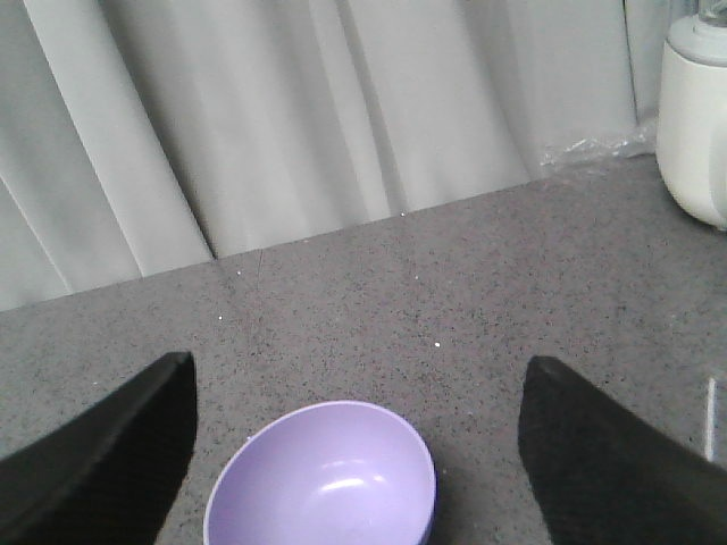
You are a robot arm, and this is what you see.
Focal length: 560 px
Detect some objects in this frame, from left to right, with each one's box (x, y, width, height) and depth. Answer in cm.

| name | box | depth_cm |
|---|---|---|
| white curtain | [0, 0, 692, 309] | 64.0 |
| purple bowl | [203, 401, 233, 144] | 37.4 |
| clear plastic bag | [540, 117, 117, 59] | 69.8 |
| white electric kettle | [657, 0, 70, 229] | 49.6 |
| white stick | [704, 377, 13, 85] | 36.6 |

